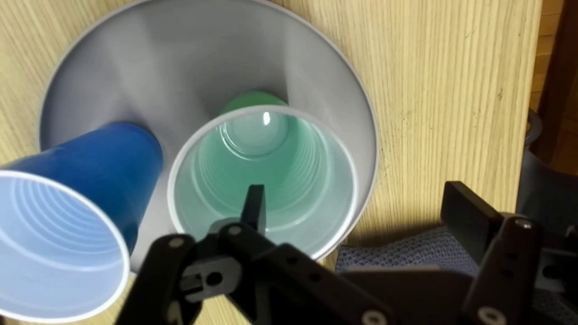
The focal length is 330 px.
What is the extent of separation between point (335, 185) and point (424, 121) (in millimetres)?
141

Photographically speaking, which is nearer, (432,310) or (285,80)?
(432,310)

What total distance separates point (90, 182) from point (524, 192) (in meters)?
0.772

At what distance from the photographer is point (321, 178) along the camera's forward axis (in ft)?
0.677

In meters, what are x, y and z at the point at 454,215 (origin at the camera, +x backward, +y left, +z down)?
(-0.147, -0.073, 0.026)

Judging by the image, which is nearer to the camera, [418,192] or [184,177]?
[184,177]

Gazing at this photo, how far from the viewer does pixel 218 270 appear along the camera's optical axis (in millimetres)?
104

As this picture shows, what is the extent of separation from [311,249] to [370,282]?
9.6cm

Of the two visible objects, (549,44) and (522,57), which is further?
(549,44)

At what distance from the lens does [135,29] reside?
225 mm

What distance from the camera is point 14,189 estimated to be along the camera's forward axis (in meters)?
0.193

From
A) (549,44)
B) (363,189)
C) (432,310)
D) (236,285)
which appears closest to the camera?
(432,310)

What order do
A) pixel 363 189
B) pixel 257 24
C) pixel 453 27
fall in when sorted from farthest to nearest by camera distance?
1. pixel 363 189
2. pixel 453 27
3. pixel 257 24

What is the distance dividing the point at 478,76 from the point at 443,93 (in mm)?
31

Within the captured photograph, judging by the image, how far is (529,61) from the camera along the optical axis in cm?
27.4

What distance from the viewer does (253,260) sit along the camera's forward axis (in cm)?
9.6

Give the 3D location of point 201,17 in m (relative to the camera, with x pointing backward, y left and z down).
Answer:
(-0.227, 0.063, -0.098)

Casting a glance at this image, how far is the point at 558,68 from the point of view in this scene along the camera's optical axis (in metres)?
0.978

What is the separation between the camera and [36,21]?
0.223m

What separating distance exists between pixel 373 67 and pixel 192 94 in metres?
0.143

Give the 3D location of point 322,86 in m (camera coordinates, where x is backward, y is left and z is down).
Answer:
(-0.258, -0.024, -0.057)

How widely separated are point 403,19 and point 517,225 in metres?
0.191

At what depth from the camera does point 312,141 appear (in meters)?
0.226
